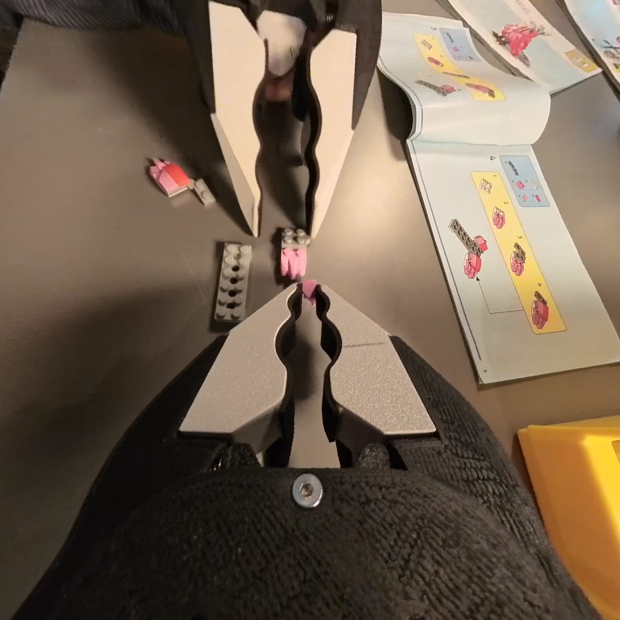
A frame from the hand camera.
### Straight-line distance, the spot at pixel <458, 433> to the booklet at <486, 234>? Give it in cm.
19.4 centimeters

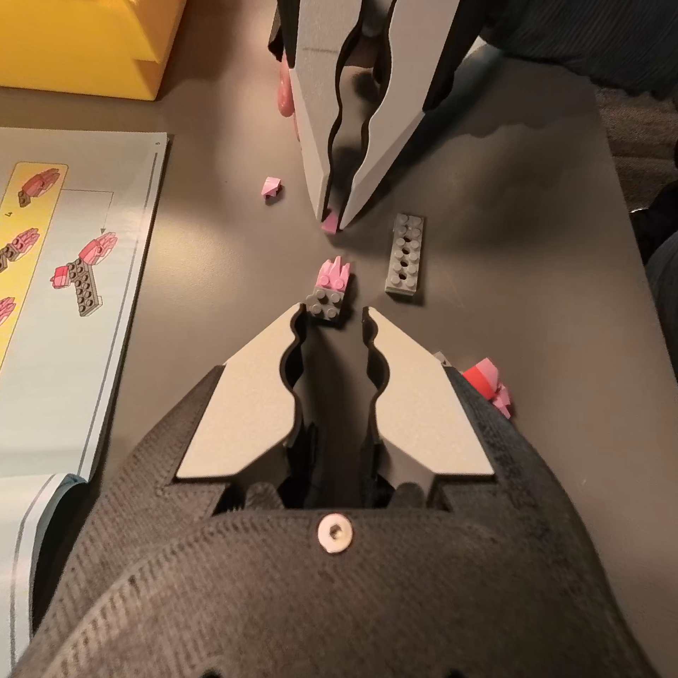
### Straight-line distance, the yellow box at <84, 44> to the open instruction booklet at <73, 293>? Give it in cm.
13.7 centimeters

